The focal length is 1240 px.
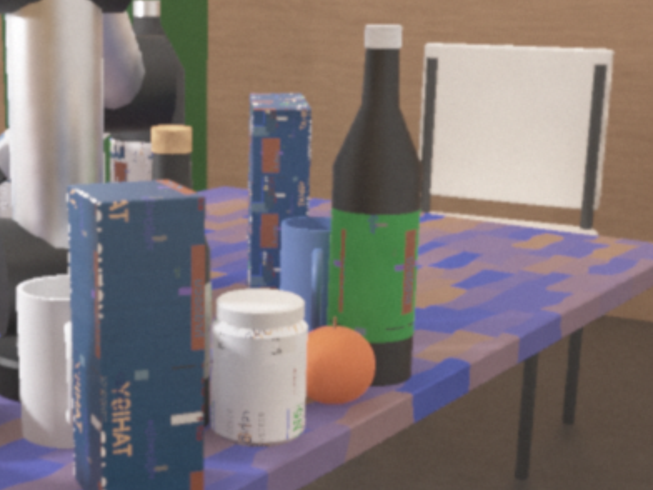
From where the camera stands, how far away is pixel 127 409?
30.64 inches

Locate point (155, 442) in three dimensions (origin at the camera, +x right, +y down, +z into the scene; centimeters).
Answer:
(-11.0, 12.8, 79.2)

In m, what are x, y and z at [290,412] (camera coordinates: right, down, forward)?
(-0.027, 0.125, 0.921)

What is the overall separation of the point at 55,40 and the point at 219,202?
98.4 cm

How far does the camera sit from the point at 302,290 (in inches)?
45.92

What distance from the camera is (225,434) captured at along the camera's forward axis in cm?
92.2

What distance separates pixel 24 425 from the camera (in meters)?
0.919

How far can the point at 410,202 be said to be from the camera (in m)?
1.050

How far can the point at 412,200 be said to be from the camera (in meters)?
1.051

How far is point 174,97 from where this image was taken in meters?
1.259

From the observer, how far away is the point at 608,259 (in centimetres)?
160.3

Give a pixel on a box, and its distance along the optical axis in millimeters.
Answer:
(275, 179), 1219 millimeters
